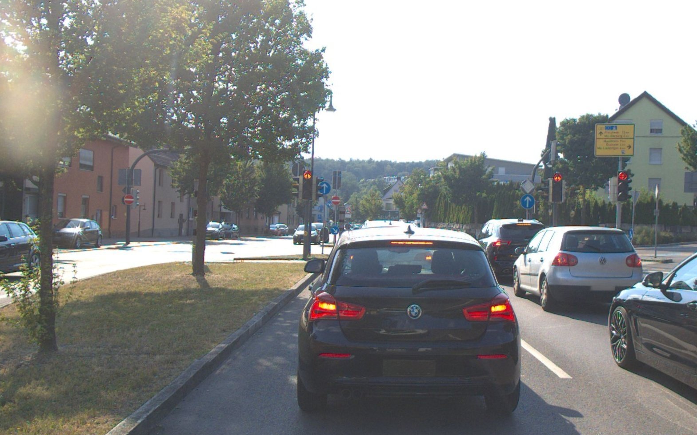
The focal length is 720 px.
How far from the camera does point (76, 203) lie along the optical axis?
47844 mm

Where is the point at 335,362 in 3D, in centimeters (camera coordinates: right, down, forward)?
(-9, 98, 511)

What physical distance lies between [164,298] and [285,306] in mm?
2244

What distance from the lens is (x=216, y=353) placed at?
24.6 ft

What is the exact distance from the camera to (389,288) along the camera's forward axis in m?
5.09

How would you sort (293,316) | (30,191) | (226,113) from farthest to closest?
(30,191) > (226,113) > (293,316)

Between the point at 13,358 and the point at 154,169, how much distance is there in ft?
186

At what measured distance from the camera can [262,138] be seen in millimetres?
16774

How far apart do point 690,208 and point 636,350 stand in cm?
6643

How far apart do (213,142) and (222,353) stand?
885 cm

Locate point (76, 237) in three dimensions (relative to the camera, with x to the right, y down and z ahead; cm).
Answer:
(-1368, 98, 3691)

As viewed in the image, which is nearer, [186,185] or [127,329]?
[127,329]

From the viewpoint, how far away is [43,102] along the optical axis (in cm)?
677

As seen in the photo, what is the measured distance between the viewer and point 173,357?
7281mm

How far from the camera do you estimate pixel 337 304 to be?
539 centimetres

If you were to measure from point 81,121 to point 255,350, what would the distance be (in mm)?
3122

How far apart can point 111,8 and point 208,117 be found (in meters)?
9.54

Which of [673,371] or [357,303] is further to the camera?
[673,371]

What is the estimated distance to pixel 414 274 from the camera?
5.63 m

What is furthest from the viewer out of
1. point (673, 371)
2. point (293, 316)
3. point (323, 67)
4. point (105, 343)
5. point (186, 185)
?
point (186, 185)

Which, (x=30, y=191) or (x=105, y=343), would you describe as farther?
(x=30, y=191)

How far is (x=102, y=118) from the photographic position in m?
7.26

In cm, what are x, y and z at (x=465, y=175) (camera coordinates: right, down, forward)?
(1010, -351, 6165)
